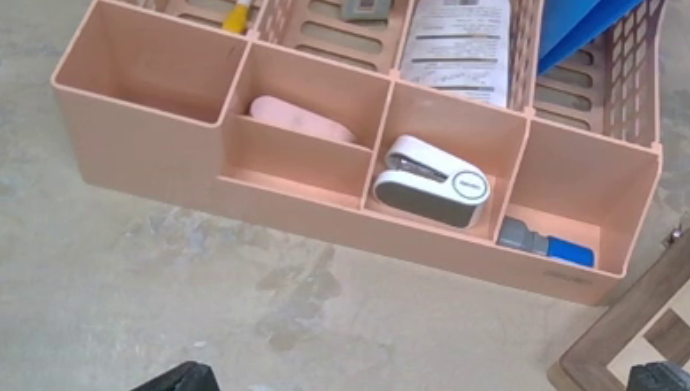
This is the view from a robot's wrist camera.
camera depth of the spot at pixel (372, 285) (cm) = 45.9
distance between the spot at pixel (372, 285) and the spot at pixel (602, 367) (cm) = 14.4
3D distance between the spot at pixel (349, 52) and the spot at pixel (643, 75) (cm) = 20.3
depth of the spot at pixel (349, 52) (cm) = 55.0
